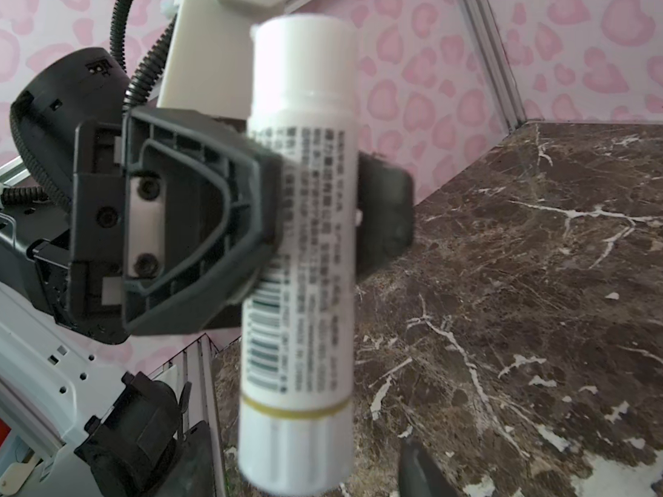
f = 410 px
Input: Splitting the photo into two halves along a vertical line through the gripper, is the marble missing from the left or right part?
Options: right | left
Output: left
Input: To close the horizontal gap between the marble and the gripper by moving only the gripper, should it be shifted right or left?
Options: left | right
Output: right
